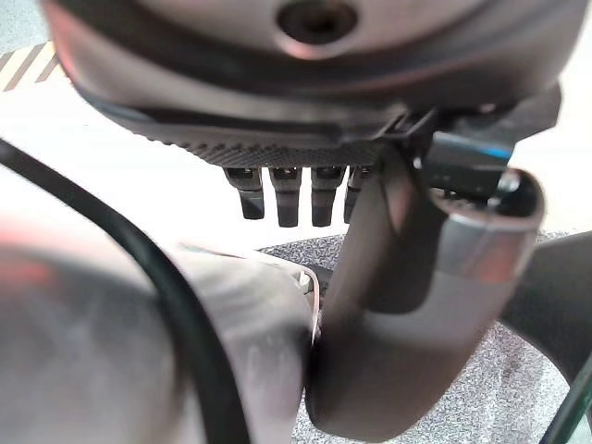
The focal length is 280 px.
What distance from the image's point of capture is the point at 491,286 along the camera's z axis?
7.2 centimetres

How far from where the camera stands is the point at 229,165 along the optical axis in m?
0.089

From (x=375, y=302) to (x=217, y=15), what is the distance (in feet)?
0.252

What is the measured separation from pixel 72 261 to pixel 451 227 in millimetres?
89

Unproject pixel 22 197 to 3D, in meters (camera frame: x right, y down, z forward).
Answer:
(-0.078, -0.010, 0.076)

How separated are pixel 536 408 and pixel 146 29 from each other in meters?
0.786

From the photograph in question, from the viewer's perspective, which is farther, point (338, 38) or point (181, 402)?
point (181, 402)

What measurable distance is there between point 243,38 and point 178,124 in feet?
0.080

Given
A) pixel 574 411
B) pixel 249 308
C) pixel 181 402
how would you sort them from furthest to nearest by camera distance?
pixel 574 411 → pixel 249 308 → pixel 181 402

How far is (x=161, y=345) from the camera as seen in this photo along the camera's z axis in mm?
72

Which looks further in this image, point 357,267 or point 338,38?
point 357,267

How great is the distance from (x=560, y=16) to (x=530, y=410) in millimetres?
738

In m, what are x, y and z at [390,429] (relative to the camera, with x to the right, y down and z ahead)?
(0.030, 0.072, 0.105)

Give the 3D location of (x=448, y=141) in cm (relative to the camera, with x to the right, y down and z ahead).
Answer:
(2.8, -1.9, 5.7)

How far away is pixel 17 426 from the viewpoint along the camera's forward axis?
4.7 centimetres

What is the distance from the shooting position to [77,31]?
4.4 cm

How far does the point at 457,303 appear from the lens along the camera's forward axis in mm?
75

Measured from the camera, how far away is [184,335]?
0.077 m

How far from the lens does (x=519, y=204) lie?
0.219ft

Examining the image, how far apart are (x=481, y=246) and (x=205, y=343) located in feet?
0.249

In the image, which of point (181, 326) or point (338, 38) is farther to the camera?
point (181, 326)

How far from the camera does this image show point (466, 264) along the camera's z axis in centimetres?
6.9

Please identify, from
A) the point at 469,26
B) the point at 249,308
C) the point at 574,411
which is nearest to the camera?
the point at 469,26
